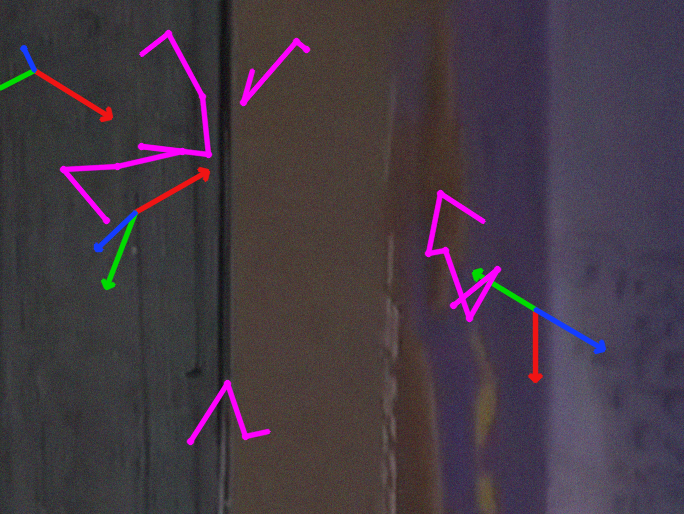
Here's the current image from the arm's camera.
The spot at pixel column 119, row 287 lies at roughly 38.0 centimetres from the camera.
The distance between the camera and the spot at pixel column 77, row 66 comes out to 37.5 centimetres.
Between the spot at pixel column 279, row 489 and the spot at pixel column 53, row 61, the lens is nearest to the spot at pixel column 279, row 489.
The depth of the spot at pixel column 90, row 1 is 37.4 centimetres.
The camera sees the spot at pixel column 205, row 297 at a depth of 38.0 centimetres.
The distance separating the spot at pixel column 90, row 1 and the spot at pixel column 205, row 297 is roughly 7.6 centimetres.
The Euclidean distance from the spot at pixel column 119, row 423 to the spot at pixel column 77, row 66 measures 8.6 centimetres.
